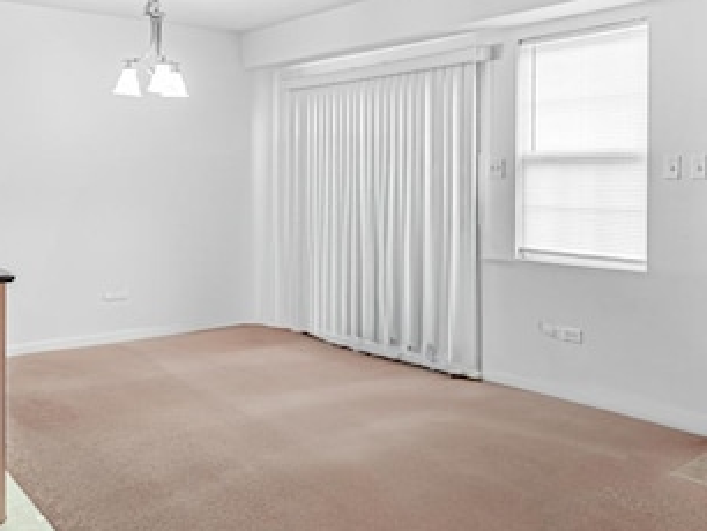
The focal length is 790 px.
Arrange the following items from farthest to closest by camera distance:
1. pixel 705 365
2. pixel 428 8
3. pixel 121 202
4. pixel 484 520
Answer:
pixel 121 202 > pixel 428 8 > pixel 705 365 > pixel 484 520

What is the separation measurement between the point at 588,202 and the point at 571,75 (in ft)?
2.51

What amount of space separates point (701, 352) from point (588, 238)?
0.90m

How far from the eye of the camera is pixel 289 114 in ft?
22.1

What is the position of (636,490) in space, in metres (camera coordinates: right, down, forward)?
(1.17, 0.94, 3.51)

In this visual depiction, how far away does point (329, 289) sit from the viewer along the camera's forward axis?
21.1 feet

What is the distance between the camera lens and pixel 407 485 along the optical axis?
3462 mm

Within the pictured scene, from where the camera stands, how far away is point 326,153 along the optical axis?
6336mm

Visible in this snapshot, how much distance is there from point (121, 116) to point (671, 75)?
3869 millimetres

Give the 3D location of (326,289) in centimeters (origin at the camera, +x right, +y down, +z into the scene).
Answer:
(-23, 19, 646)

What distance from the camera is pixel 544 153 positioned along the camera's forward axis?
4.96 metres

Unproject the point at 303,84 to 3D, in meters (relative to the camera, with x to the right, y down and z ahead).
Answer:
(-0.42, -1.52, 6.48)

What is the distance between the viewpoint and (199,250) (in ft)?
21.6

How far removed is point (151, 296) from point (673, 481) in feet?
13.3

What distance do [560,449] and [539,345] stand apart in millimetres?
1105

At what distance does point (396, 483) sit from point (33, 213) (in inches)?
139

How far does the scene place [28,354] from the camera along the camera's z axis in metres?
5.52

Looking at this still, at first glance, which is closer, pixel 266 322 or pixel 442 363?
pixel 442 363

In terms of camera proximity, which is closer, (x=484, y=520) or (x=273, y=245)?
(x=484, y=520)

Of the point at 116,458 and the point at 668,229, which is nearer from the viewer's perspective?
the point at 116,458

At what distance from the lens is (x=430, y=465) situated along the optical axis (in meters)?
3.72

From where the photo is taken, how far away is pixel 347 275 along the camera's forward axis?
6259 millimetres

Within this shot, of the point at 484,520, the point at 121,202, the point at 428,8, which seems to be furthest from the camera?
the point at 121,202
